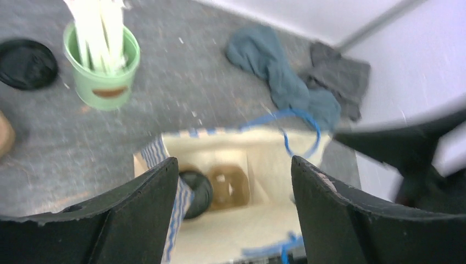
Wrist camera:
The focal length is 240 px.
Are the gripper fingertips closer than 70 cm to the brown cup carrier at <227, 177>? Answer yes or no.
yes
